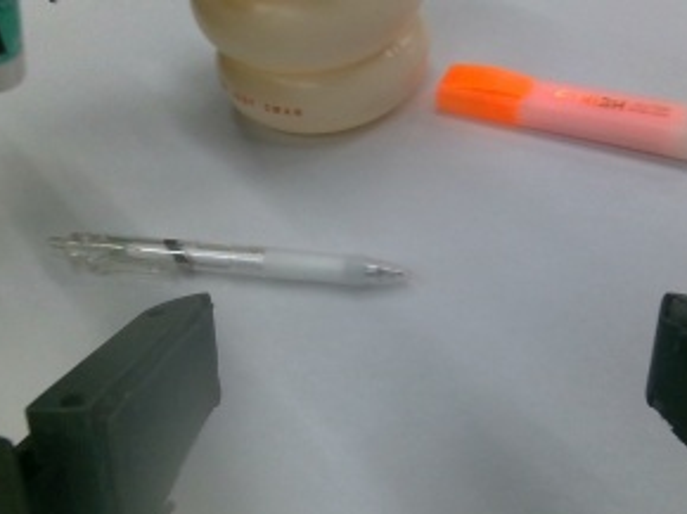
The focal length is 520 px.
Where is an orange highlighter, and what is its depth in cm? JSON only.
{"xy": [669, 129], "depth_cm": 20.5}
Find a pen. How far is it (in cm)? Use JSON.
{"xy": [107, 254], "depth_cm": 20.5}
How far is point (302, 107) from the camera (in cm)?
21.9
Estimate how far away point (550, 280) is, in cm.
18.6
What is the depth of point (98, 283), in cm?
20.5
